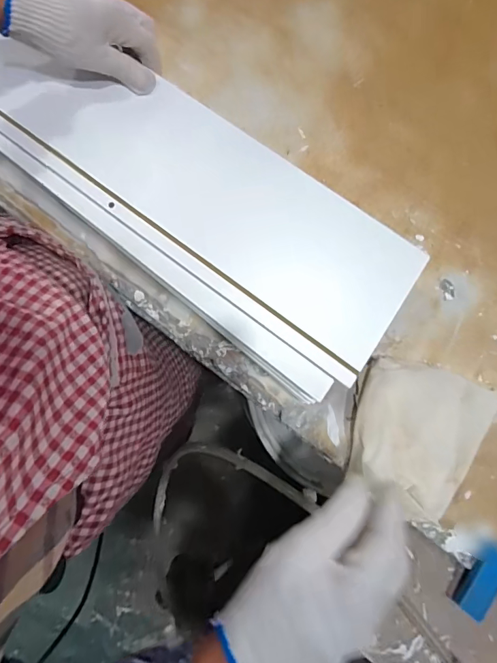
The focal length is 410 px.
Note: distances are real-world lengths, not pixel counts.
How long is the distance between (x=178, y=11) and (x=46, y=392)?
1.688 ft

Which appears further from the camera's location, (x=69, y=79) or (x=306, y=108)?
(x=306, y=108)

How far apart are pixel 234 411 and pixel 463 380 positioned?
0.88 metres

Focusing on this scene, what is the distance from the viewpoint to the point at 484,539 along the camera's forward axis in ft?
1.57

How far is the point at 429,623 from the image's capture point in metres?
0.49

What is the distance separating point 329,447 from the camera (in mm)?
481

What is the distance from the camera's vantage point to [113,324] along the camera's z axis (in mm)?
410

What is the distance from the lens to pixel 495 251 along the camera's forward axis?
469 millimetres

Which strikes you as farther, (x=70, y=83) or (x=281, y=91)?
(x=281, y=91)

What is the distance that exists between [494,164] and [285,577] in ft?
1.59

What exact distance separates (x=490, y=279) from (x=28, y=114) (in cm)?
54.4

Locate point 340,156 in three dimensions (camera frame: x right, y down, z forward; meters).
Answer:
(0.119, -0.229, 0.476)

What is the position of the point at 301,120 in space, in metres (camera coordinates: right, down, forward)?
(0.070, -0.278, 0.472)

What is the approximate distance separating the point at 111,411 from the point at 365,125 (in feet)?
1.43

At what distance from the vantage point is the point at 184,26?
1.525ft

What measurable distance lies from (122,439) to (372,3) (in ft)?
2.01

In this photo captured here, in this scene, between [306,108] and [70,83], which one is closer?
[70,83]

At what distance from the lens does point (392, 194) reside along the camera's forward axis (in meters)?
0.48

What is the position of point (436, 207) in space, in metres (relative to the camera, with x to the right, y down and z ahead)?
(0.236, -0.159, 0.471)

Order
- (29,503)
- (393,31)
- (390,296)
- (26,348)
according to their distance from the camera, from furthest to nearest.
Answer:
(393,31)
(390,296)
(26,348)
(29,503)

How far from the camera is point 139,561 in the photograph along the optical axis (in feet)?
4.41

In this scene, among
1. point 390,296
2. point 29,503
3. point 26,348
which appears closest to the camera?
point 29,503

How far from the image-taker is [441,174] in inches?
18.45
